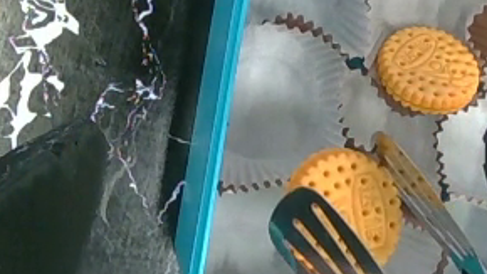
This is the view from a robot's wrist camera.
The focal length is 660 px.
Based on the image, is the orange cookie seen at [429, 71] more than 100 mm across?
1) Yes
2) No
Answer: 2)
Which way, right or left, should the orange cookie be shifted to be centred horizontally in the image?
1) right
2) left
Answer: 2)
